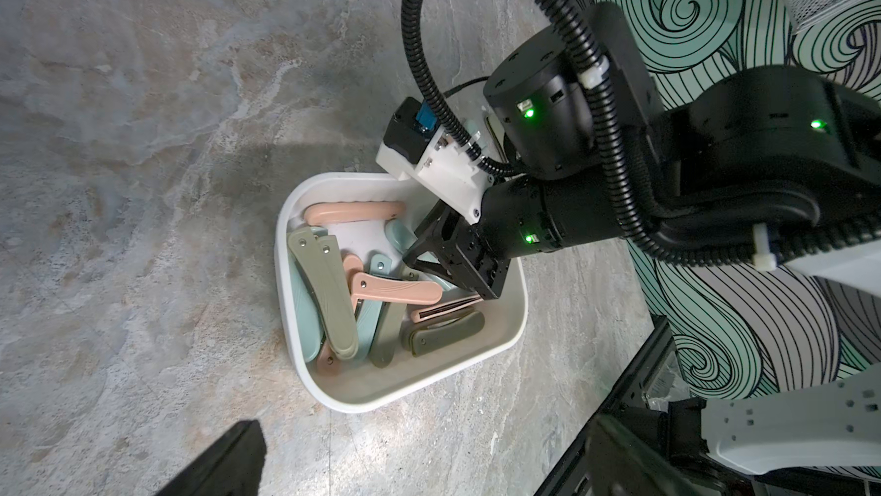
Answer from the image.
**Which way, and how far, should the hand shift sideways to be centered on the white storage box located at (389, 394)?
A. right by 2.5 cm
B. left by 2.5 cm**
B

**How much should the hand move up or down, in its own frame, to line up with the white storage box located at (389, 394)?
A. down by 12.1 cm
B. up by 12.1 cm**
A

